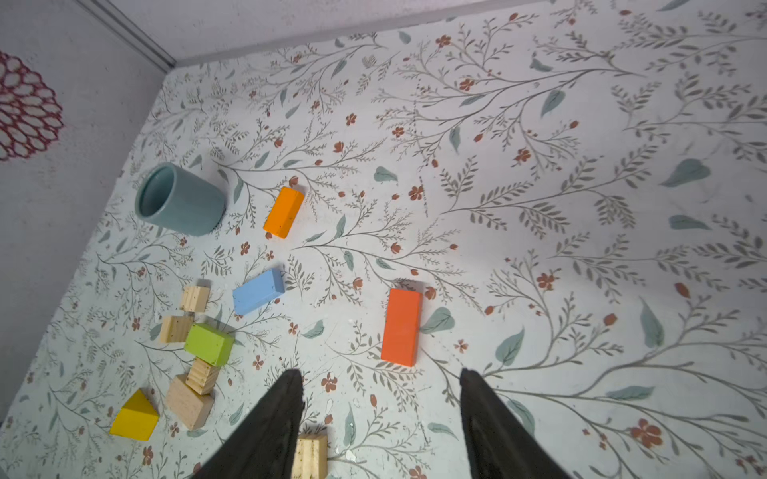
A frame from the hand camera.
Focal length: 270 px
the red-orange block at pixel <400, 326> est. width	3 cm
the green block at pixel <209, 344> depth value	31 cm
